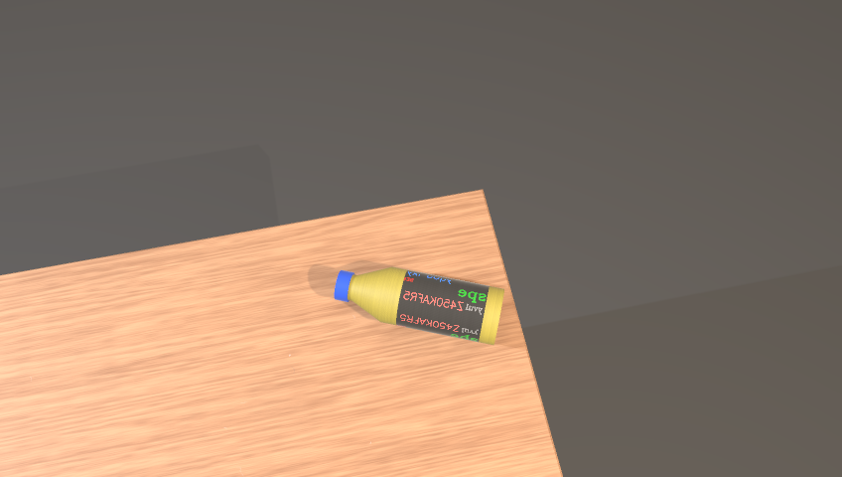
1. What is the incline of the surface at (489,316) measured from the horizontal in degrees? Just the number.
25
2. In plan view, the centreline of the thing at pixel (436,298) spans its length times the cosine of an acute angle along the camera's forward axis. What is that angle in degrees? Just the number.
78
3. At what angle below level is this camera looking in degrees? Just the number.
63
